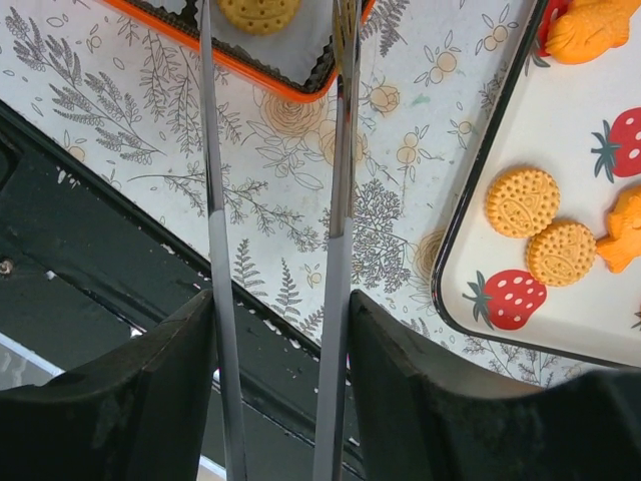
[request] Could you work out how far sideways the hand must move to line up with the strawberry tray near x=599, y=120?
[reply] Right: 0.211 meters
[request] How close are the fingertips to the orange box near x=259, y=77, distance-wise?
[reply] Roughly 0.150 meters
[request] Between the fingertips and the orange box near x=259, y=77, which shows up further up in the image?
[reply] The orange box near x=259, y=77
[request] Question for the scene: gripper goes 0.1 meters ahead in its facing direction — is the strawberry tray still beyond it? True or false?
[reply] True
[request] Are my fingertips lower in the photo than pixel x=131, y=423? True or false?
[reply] False
